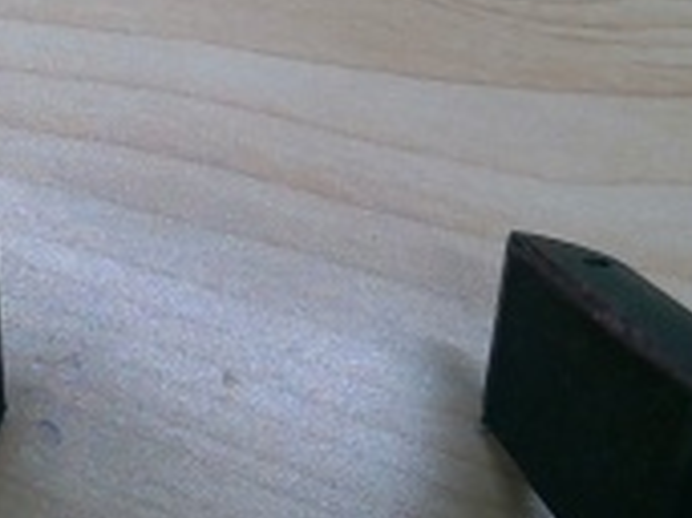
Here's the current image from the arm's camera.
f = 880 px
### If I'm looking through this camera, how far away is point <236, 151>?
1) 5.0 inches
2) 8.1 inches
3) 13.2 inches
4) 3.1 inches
1)

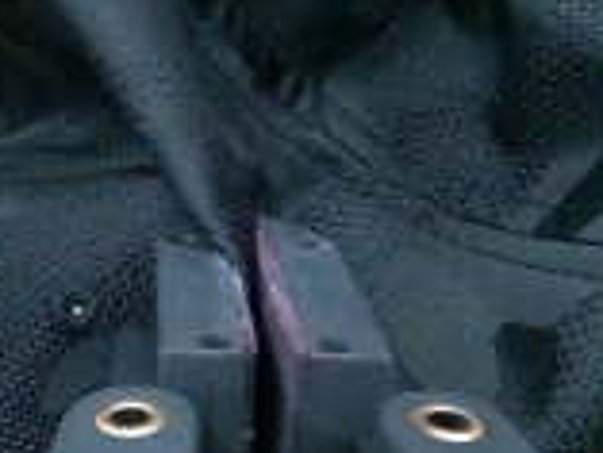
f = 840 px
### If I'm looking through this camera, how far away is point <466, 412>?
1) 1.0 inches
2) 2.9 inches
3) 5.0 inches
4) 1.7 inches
2)

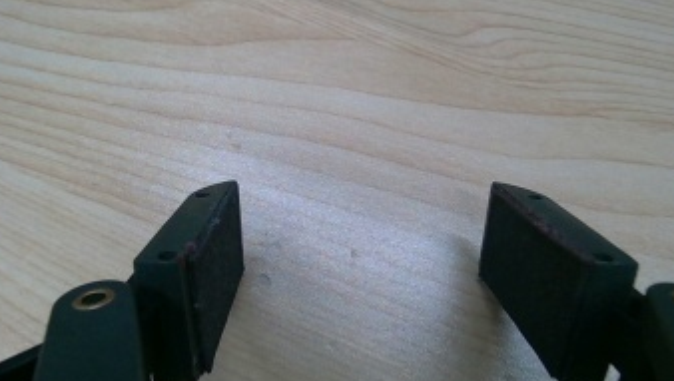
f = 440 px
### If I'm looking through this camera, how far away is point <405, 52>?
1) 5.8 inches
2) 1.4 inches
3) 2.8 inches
1)

